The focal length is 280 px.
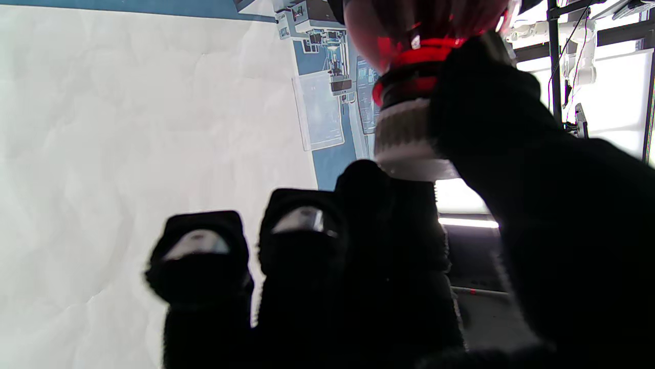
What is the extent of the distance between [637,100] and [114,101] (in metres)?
3.037

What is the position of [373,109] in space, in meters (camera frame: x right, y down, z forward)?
(0.173, -0.314, 1.213)

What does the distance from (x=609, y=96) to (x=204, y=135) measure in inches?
112.47

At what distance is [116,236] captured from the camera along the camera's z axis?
1.484 feet

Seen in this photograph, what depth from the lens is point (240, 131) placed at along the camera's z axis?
647mm

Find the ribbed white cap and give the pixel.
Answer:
[407,136]

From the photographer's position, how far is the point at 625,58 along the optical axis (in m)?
1.968

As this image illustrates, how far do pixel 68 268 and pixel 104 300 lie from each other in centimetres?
7.5

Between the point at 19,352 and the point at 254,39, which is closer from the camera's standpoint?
the point at 19,352

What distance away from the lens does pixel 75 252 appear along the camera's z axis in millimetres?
412

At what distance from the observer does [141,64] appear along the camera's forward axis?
0.475 meters

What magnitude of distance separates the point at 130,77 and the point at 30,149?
0.174 m

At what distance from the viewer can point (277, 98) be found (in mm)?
737

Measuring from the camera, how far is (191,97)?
549 mm

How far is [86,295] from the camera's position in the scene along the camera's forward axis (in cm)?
42.1

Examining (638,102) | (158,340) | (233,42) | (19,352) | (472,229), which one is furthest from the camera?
(472,229)

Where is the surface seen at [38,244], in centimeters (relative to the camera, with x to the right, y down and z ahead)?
(-40.8, 8.6, 37.8)

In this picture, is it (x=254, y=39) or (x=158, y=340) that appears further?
(x=254, y=39)
